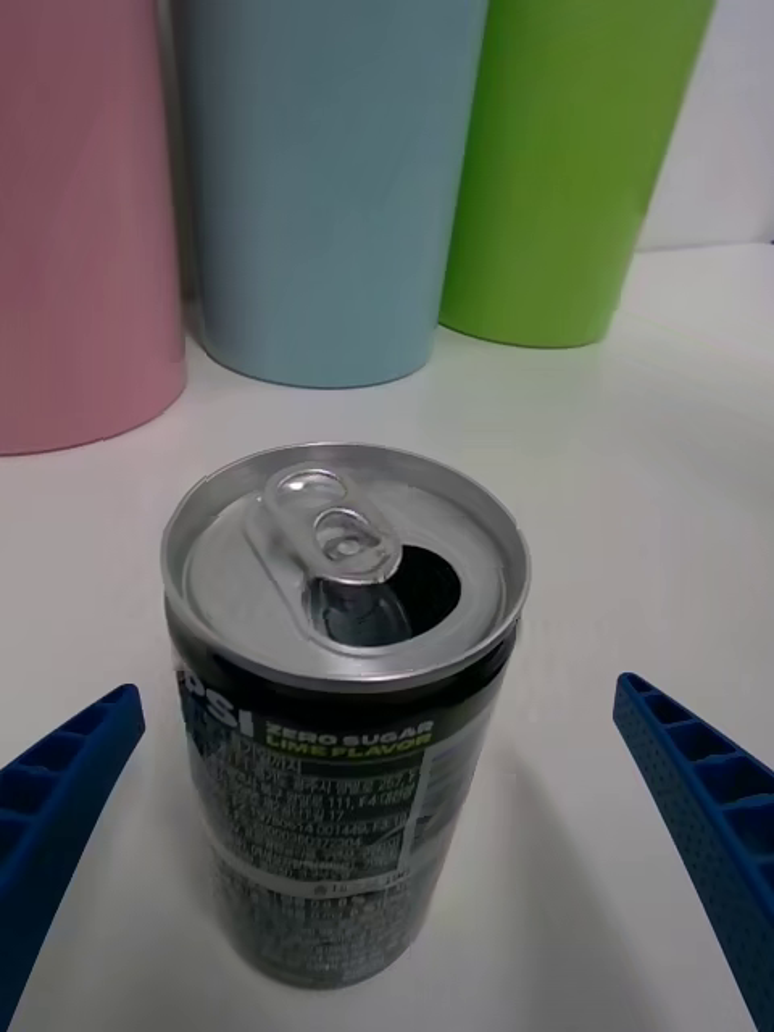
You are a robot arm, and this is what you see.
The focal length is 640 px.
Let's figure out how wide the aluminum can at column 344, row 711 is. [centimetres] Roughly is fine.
5 cm
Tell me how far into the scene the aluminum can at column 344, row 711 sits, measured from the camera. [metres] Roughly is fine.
0.08 m
